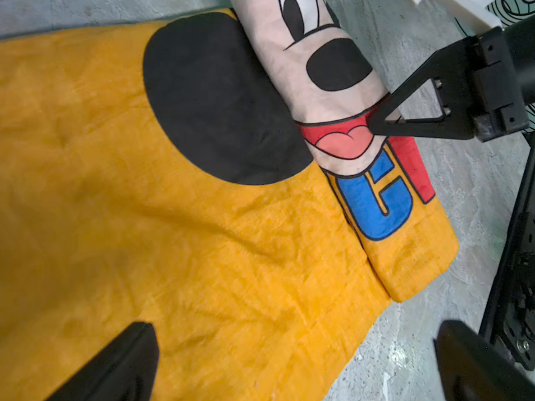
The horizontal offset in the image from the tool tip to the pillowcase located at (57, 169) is 136mm to the left.
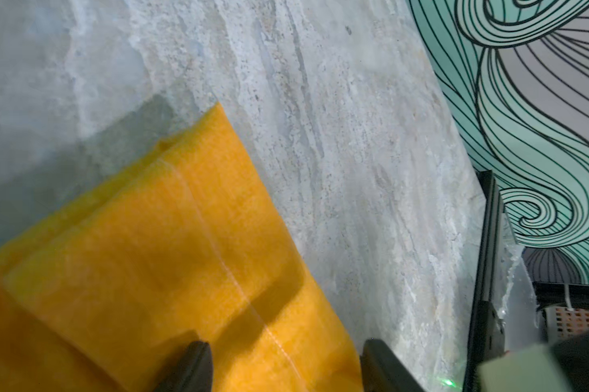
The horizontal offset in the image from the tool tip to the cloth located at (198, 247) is 36mm to the left.
